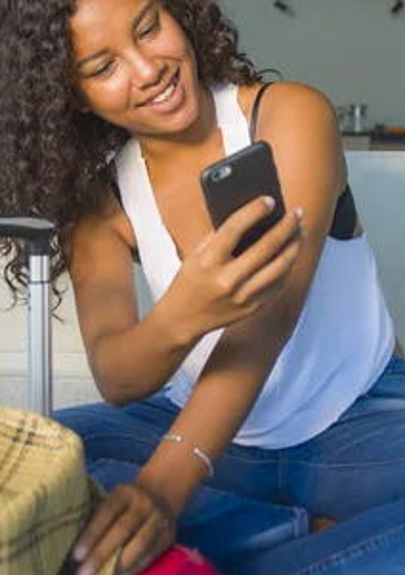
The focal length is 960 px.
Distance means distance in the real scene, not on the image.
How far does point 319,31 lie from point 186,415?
6.99 meters

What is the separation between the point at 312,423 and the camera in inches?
45.9

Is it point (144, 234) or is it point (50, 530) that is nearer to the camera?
point (50, 530)

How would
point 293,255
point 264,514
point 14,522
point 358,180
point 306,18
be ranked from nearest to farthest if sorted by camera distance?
point 14,522
point 293,255
point 264,514
point 358,180
point 306,18

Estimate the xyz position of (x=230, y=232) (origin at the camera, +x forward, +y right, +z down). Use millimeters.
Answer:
(800, 23, -46)

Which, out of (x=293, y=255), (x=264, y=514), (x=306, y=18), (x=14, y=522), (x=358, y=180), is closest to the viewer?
(x=14, y=522)

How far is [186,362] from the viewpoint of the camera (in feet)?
4.01

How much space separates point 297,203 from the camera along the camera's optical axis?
1.03 m

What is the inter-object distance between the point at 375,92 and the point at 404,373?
6602 mm

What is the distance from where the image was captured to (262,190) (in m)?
0.81

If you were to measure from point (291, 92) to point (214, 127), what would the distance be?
0.39 ft

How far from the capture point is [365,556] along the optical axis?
37.2 inches

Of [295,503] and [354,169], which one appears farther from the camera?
[354,169]

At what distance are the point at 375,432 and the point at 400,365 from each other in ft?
0.65

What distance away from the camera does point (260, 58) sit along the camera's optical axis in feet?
25.1

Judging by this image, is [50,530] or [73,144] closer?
[50,530]

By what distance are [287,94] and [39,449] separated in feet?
2.02

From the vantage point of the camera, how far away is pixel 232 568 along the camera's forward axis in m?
1.03

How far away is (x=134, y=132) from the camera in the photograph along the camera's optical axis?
3.91 ft

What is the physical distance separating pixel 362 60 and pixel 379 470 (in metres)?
6.90

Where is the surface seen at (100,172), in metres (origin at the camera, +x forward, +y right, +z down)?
(1.29, -0.14, -0.15)

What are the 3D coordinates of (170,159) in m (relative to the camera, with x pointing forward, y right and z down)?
(1.23, -0.04, -0.17)

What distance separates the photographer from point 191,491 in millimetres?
889
